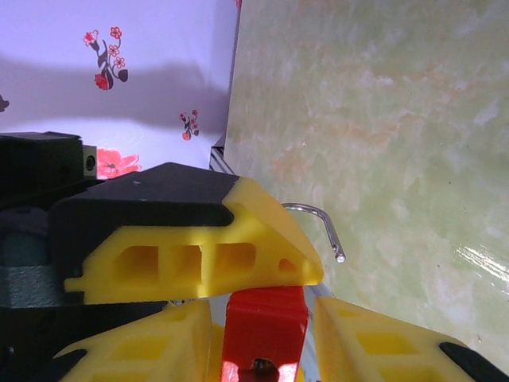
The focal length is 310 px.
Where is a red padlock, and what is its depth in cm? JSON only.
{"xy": [265, 346], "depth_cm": 7.7}
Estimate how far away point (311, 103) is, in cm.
32.5
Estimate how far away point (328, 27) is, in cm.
29.7
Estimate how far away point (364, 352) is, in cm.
6.3
